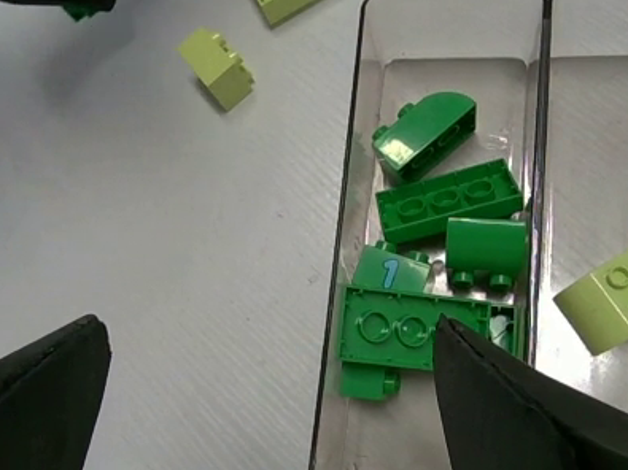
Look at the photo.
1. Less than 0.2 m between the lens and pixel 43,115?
no
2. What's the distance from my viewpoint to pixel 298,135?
0.342 m
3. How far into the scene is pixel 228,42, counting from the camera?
0.366 m
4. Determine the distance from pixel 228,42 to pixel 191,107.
0.044 m
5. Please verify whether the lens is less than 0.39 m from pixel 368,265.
yes
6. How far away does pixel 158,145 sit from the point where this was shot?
0.360 m
